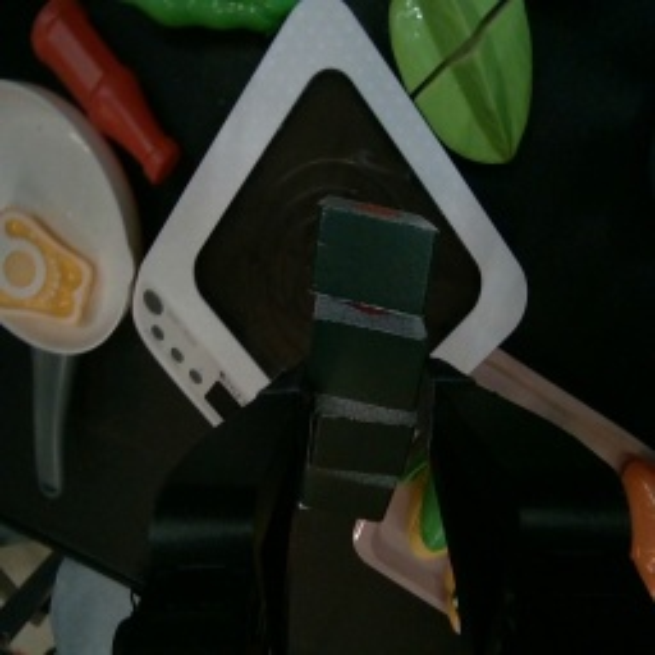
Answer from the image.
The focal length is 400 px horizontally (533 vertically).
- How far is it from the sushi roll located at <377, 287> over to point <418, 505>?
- Estimated: 6.2 inches.
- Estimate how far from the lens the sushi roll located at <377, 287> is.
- Somewhere near 4.7 inches.
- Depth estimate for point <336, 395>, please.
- Around 4.8 inches.
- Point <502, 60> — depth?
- Somewhere near 6.8 inches.
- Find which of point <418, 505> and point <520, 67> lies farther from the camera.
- Point <418, 505> is further away.
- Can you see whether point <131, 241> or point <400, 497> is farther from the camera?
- Point <400, 497>, it's more distant.
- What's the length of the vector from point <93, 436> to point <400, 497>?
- Around 9.0 inches, point to point.
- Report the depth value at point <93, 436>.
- Close to 11.8 inches.
